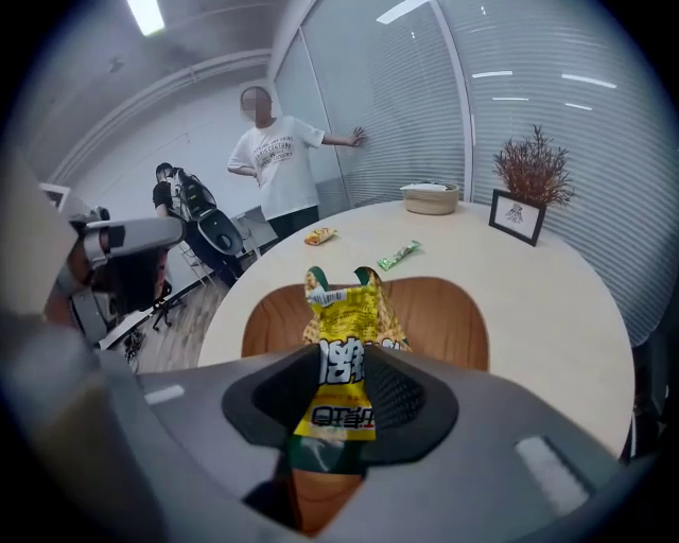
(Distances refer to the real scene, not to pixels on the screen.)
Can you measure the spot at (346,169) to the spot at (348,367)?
about 1474 mm
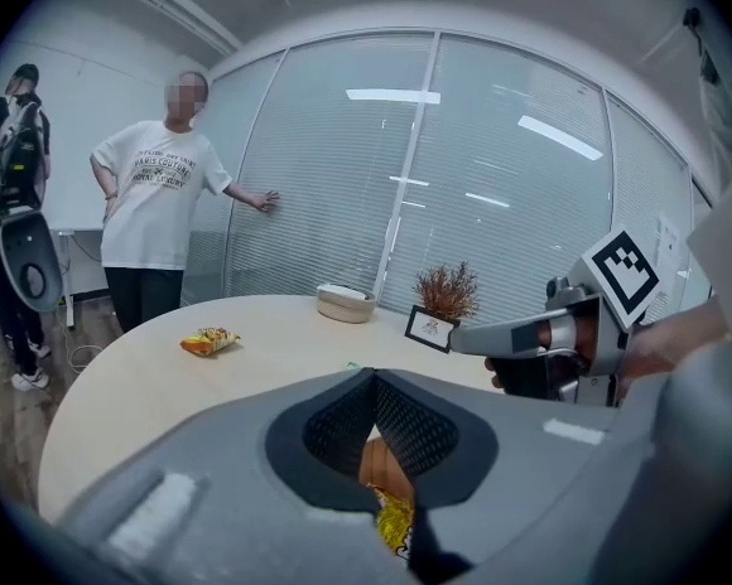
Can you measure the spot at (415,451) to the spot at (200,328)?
about 498 mm
